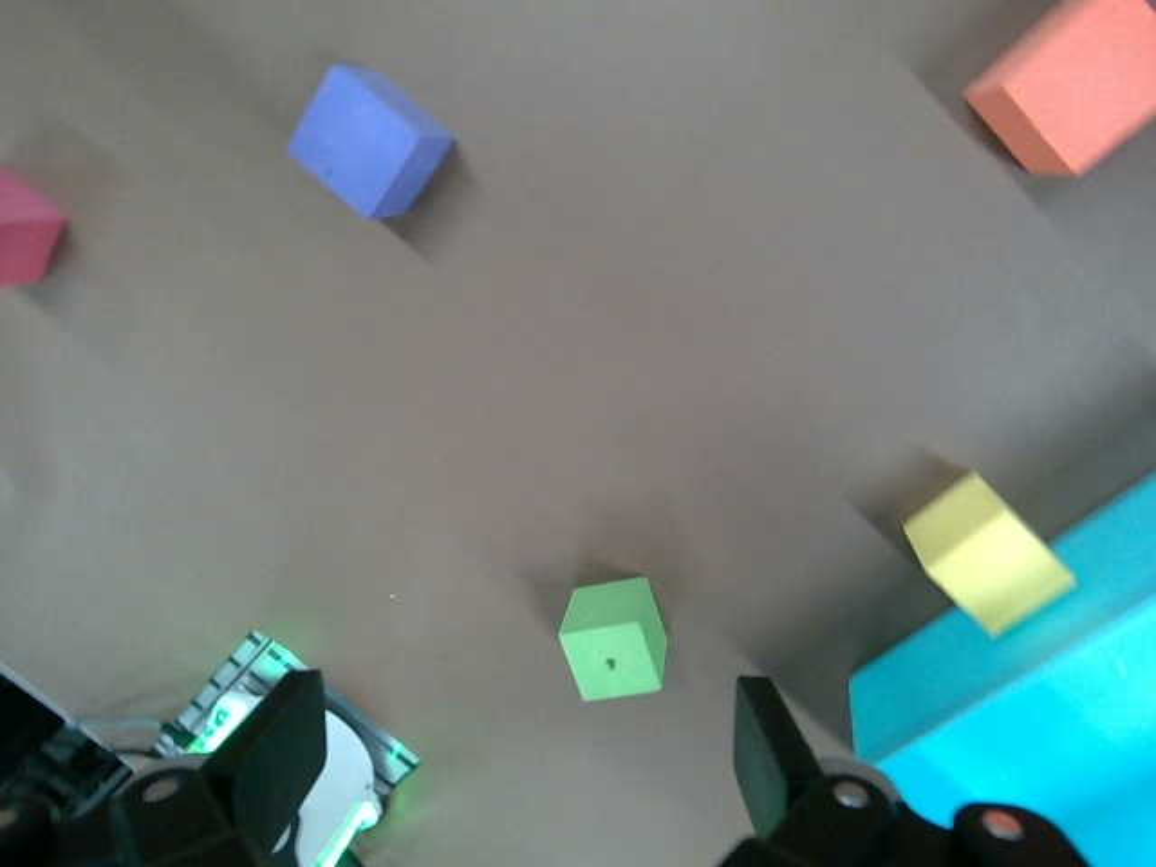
<question>the yellow cube located at column 987, row 551, width
Measure in mm. Tell me briefly.</question>
<answer>roughly 62 millimeters</answer>
<question>Estimate depth: the yellow cube located at column 987, row 551. Measure in mm. Tell me briefly.</question>
<answer>About 420 millimeters from the camera.</answer>
<question>what's the real distance the yellow cube located at column 987, row 551 to the green cube located at column 613, row 638
Measure in mm. Tell me briefly.</question>
<answer>Estimated: 245 millimeters.</answer>
